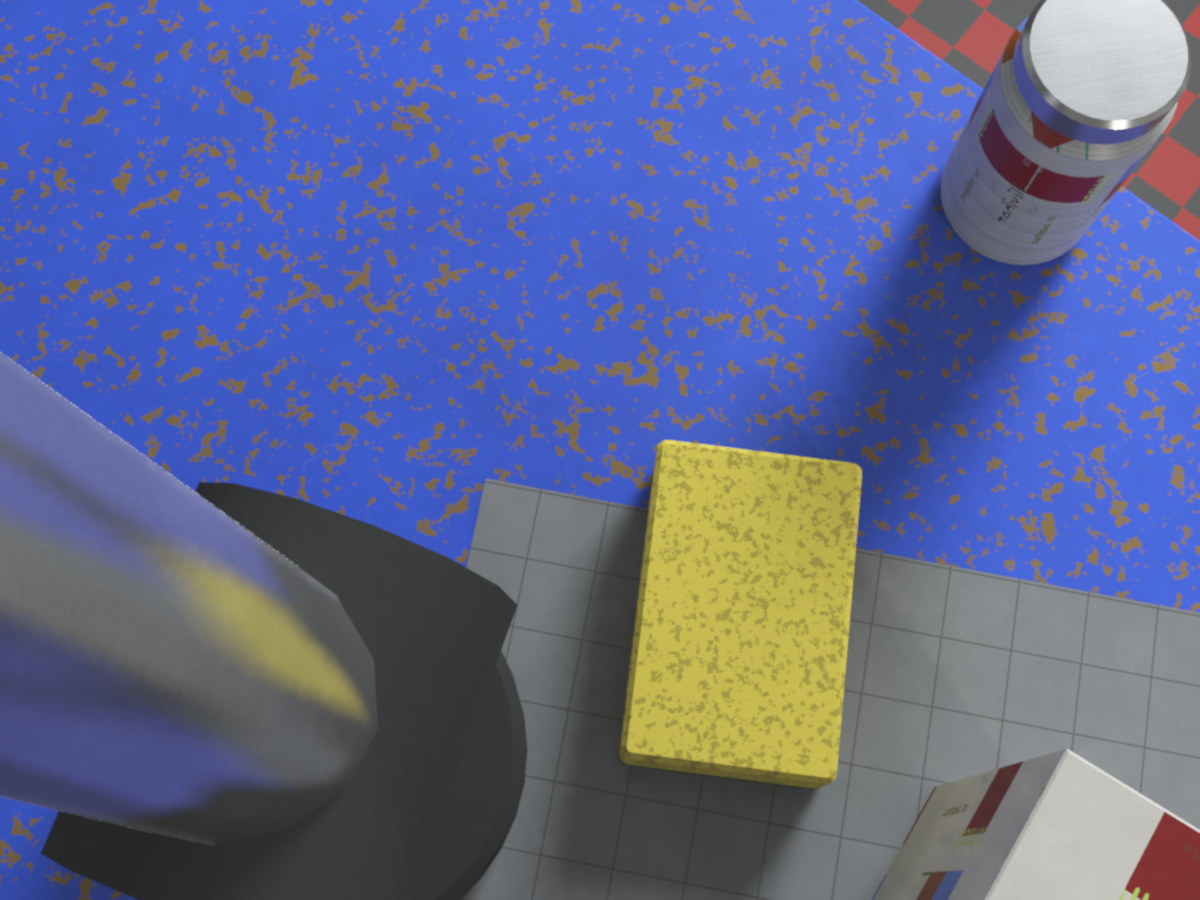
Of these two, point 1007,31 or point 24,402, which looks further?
point 1007,31

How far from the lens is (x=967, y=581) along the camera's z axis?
0.594 metres

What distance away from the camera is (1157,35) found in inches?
20.64

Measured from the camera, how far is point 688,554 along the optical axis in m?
0.560

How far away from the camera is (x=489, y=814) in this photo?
53.4 cm

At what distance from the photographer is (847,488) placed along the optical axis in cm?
56.7

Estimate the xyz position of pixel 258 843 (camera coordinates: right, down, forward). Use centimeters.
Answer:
(-8.9, 10.3, 41.5)

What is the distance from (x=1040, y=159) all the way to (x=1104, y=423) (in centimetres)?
12.0

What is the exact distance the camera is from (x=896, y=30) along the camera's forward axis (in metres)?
0.656

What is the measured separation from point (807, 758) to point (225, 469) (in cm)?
24.1

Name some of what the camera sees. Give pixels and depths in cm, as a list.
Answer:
- sponge (742, 616): 55.4 cm

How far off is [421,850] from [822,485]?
0.199 meters

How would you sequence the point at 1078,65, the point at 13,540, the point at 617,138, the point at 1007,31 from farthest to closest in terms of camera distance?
the point at 1007,31 → the point at 617,138 → the point at 1078,65 → the point at 13,540

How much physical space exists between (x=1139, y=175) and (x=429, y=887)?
1350 mm

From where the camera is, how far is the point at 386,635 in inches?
17.15

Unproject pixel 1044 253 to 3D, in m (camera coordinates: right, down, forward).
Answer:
(0.171, -0.076, 0.613)

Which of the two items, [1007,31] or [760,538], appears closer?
[760,538]

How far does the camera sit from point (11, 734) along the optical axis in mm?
289
